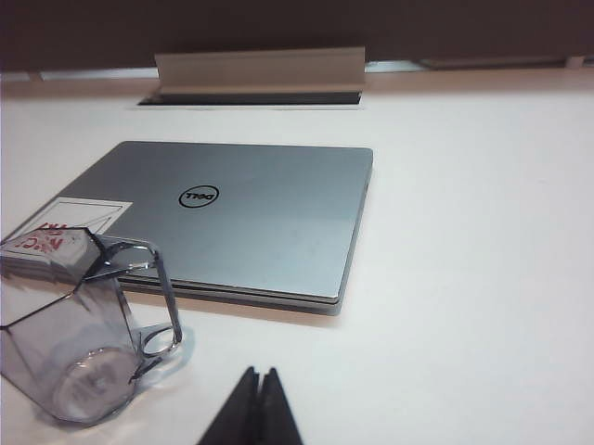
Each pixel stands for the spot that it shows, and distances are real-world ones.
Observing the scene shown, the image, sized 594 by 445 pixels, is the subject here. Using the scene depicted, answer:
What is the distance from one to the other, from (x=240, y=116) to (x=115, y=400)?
45.5cm

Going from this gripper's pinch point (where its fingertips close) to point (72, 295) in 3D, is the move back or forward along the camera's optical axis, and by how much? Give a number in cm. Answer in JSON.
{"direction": "forward", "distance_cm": 11.7}

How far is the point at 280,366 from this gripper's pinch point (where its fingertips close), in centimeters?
19.5

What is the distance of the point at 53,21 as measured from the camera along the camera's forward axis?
30.67 inches

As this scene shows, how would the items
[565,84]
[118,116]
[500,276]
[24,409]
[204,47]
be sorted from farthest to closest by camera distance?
[204,47] > [118,116] > [565,84] > [500,276] > [24,409]

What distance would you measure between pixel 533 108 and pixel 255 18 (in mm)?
445

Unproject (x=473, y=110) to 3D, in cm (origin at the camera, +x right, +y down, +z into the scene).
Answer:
(23.0, -14.8, 56.9)

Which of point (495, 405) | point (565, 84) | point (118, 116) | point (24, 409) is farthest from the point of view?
point (118, 116)

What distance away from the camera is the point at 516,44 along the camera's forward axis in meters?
0.647

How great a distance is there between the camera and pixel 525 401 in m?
0.247

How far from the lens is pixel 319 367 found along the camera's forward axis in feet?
0.911

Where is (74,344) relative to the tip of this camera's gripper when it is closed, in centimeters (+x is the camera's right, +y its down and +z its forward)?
(-11.8, 3.2, 14.0)

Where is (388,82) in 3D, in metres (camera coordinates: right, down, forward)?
(0.139, -0.224, 0.685)

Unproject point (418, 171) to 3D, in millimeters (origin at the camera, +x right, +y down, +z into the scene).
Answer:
(126, -55, 461)

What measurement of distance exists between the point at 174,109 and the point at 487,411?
0.608 m

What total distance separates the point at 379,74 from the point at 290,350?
56.6cm

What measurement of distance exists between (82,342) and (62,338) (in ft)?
0.055

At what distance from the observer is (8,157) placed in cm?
59.4

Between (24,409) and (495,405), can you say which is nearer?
(495,405)

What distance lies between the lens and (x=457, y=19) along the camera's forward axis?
639 millimetres

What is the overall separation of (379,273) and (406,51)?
47.9 centimetres

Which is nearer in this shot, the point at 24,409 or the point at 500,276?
the point at 24,409

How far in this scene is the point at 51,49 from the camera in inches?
32.26

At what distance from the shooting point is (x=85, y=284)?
0.216 meters

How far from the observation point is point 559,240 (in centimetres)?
35.2

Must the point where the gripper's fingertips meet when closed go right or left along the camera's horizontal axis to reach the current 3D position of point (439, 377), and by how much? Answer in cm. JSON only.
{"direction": "right", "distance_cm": 9.4}
